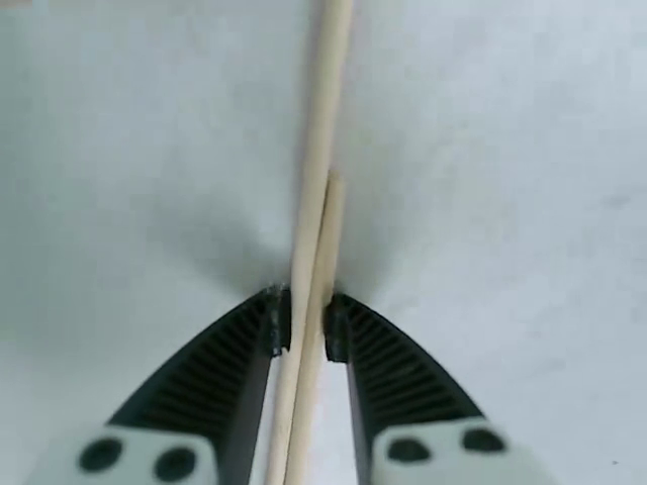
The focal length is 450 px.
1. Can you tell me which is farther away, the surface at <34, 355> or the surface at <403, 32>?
The surface at <34, 355> is the farther one.
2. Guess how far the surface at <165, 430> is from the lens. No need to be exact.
Roughly 8 cm from the viewpoint.
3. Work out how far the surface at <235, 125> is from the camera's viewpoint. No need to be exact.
It's about 10 cm away.
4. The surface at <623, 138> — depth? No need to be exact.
I'd estimate 11 cm.
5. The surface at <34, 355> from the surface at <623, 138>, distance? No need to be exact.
Roughly 16 cm.
